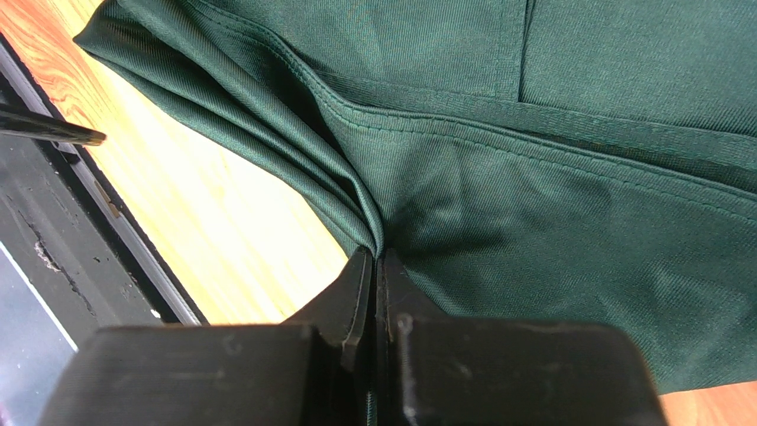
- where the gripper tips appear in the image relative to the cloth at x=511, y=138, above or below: below
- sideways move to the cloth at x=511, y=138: right: 4 cm
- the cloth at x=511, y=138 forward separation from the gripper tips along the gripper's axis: 1 cm
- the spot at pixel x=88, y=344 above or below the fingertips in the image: below
